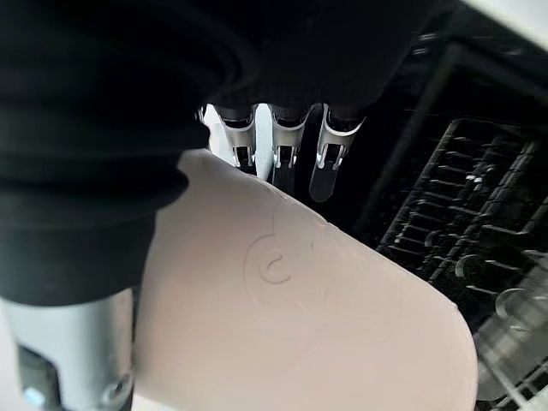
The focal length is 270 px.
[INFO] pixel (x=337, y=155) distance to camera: 0.15 m.
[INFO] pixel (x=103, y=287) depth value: 0.06 m.
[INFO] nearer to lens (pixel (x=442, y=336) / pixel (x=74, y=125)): Pixel (x=74, y=125).
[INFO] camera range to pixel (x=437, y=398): 0.10 m.
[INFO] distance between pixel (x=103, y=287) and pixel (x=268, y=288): 0.05 m.
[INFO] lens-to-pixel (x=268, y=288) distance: 0.09 m.
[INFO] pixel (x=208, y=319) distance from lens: 0.08 m.
